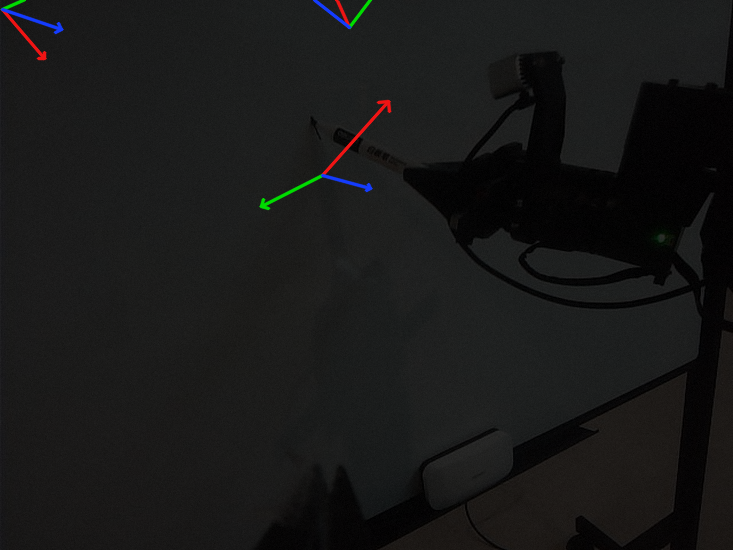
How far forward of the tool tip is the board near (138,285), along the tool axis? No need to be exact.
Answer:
314 millimeters.
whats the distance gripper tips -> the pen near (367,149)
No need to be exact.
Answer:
396 millimeters.
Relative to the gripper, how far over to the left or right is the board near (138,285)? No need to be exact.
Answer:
Left by 194 millimeters.
